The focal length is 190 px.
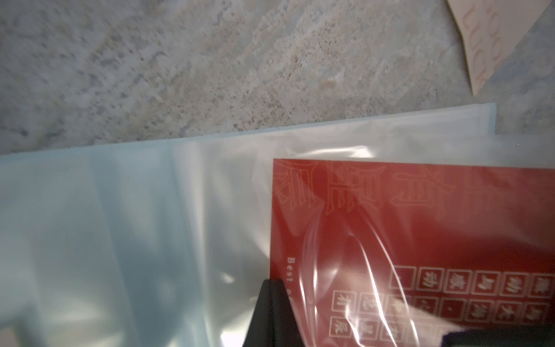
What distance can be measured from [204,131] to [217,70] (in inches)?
1.04

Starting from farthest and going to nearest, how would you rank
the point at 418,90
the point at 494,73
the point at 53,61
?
the point at 494,73
the point at 418,90
the point at 53,61

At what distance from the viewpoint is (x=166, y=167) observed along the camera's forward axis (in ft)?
0.287

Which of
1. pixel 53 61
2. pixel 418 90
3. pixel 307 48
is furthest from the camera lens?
pixel 418 90

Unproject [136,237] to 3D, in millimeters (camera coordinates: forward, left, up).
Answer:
(87, 61, -25)

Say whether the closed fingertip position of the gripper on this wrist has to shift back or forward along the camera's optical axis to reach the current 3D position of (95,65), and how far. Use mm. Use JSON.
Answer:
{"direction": "back", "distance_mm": 20}

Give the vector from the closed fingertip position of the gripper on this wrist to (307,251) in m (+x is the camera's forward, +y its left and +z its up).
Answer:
(0.013, -0.019, 0.011)

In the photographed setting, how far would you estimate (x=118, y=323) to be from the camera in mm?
89

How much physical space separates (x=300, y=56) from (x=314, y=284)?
0.385 ft

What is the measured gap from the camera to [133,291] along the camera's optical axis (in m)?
0.089

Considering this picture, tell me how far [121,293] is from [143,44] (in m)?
0.102

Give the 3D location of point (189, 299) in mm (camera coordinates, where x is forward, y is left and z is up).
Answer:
(99, 43, -59)

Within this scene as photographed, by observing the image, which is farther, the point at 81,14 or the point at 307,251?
the point at 307,251

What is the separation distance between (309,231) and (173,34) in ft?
0.356

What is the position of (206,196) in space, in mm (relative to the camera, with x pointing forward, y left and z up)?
(95, 33, -9)

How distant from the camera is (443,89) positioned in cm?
14.1

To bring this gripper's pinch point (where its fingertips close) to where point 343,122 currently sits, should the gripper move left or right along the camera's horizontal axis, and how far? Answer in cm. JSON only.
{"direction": "right", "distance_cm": 4.1}

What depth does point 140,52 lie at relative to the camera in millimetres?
79

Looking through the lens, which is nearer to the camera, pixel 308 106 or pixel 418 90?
pixel 308 106

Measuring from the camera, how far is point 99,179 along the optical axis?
80 mm

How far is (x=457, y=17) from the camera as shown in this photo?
0.444ft

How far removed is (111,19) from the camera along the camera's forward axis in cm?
7.5

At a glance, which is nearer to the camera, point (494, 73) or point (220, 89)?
point (220, 89)

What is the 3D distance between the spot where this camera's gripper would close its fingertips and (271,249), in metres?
0.017

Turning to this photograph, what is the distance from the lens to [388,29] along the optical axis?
4.66 inches

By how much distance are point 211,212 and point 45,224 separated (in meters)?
0.062

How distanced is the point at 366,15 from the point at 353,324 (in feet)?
0.548
